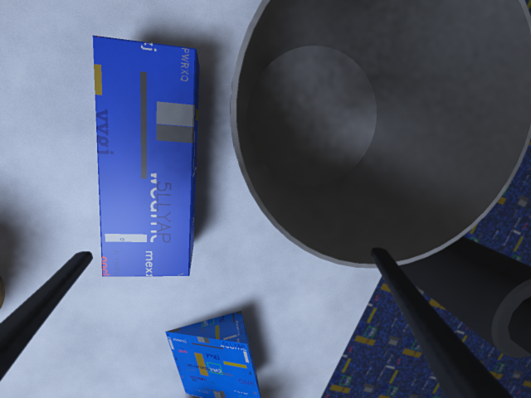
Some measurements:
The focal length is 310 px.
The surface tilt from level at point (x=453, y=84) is 83 deg.
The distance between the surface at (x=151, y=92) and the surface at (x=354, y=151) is 15.1 centimetres.
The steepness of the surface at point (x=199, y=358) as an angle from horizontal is 33 deg.
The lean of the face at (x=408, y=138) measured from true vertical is 11 deg.
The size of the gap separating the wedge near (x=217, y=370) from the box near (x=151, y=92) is 6.9 centimetres.
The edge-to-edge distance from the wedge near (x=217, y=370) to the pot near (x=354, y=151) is 10.6 centimetres.
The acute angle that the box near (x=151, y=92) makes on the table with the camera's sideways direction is 85 deg.
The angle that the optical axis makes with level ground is 73 deg.
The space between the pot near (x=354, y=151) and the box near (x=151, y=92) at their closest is 2.2 centimetres.
